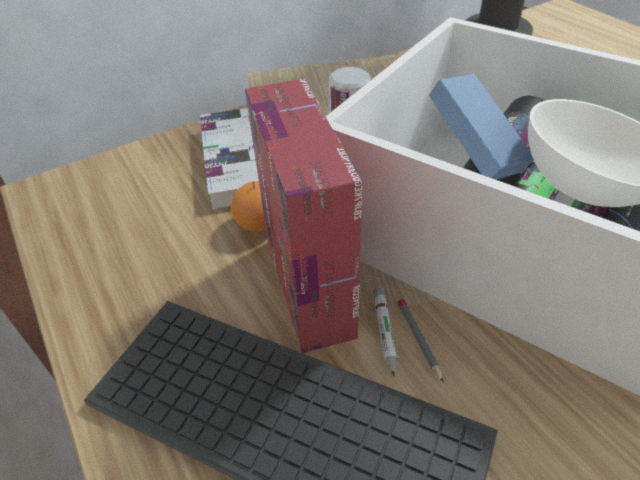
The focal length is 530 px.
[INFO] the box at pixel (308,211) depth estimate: 405 millimeters
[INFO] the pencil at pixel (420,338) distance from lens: 535 millimeters
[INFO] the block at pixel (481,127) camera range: 549 millimeters
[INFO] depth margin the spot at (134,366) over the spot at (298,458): 70 millimeters
